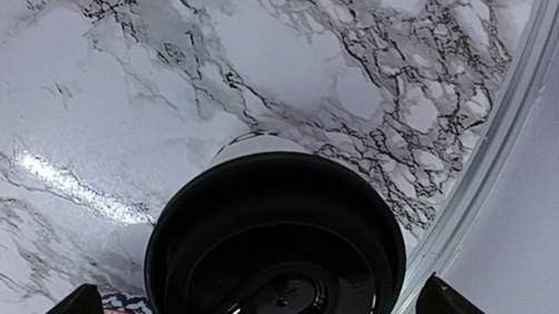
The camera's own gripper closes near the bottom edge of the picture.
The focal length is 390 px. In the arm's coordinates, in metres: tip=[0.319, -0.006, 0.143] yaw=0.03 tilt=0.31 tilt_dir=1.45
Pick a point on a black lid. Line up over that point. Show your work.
Black lid: at (275, 262)
Spot straight below the gripper: (259, 287)
Error right in the picture ≈ 0.004 m
Error up in the picture ≈ 0.008 m
Picture right, in the arm's axes = (cos(yaw), sin(yaw)) = (cos(0.03), sin(0.03)) = (1.000, 0.030)
Picture up, in the arm's axes = (-sin(yaw), cos(yaw)) = (-0.030, 1.000)
Move = error right · picture right + error up · picture up = 0.004 · (1.000, 0.030) + 0.008 · (-0.030, 1.000) = (0.004, 0.008) m
New position = tip + move = (0.319, -0.006) + (0.004, 0.008) = (0.323, 0.002) m
Distance to move = √(0.004² + 0.008²) = 0.009 m
Lined up before moving (within 0.02 m)? 0.009 < 0.02, so yes
